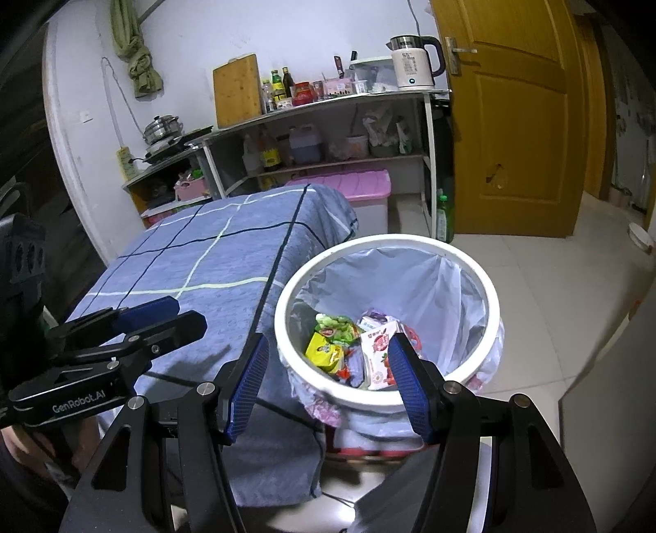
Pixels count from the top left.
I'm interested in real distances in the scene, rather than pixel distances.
The vector from the point at (340, 221) to the point at (219, 401) has a length of 556mm.
The vector from the point at (242, 459) to the point at (363, 439) has a length of 254mm.
The vector from the point at (513, 220) to the point at (177, 404) has a length of 1418mm.
The camera sees the point at (177, 404) at a depth of 68mm.
Relative to the camera, the point at (540, 267) sits at a depth of 862mm.
Seen from the camera, the point at (242, 459) lies at a depth of 172mm.
The distance from the camera to the point at (340, 221) is 594mm.
